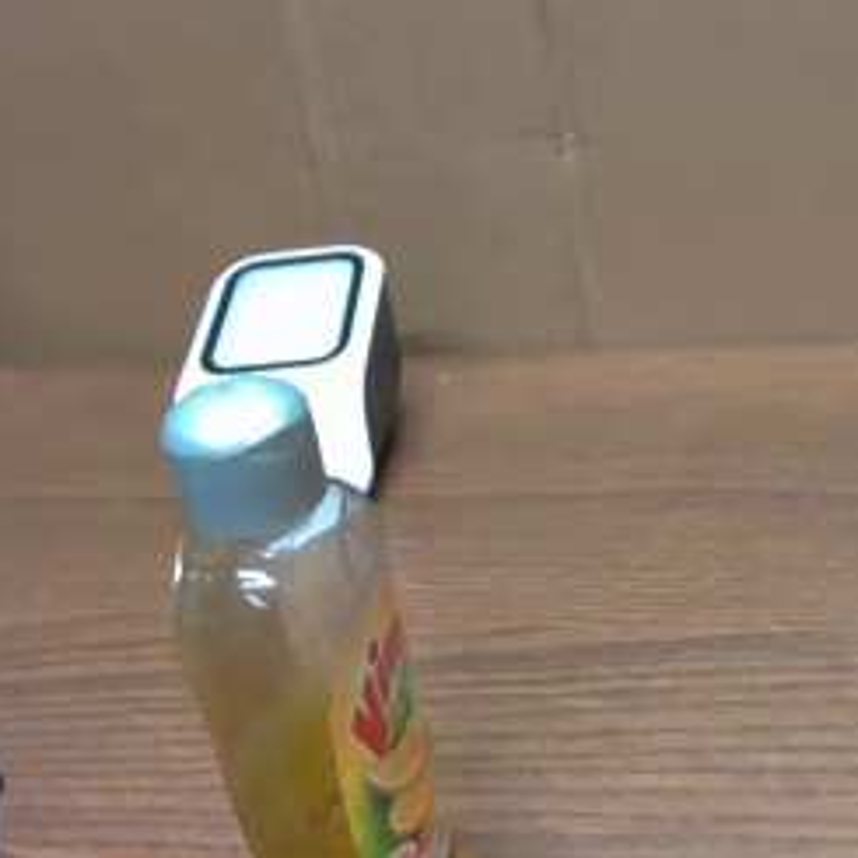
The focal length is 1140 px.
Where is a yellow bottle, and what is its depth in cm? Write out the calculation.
Position in the image: (288, 604)
Opposite edges: (210, 726), (410, 674)
Size in pixels = √((410 − 210)² + (726 − 674)²) = 207 px
Actual size ≈ 4.4 cm
Distance from the camera = focal length × actual size ÷ size in pixels = 1140 × 4.4 ÷ 207 = 24.2 cm
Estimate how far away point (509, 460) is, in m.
0.548
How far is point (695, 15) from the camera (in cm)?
56.7
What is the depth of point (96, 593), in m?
0.485
